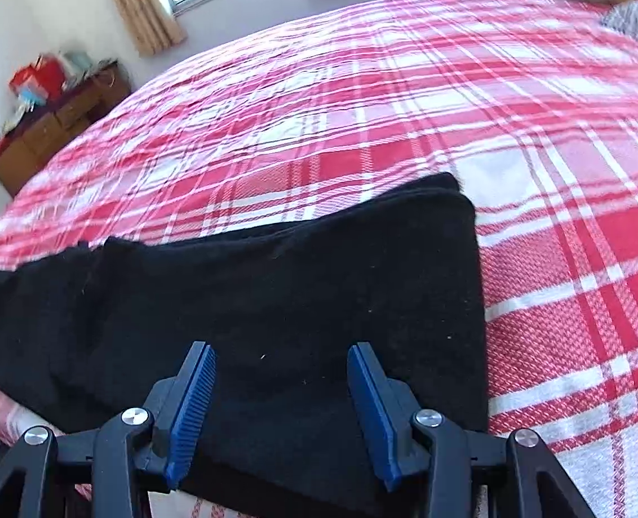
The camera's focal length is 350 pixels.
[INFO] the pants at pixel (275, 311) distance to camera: 15.6 centimeters.
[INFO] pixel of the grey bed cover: Not in this picture.
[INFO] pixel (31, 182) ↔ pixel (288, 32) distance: 86.8 centimeters.
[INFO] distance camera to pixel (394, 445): 6.9 centimeters.
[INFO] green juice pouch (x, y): Not in view.
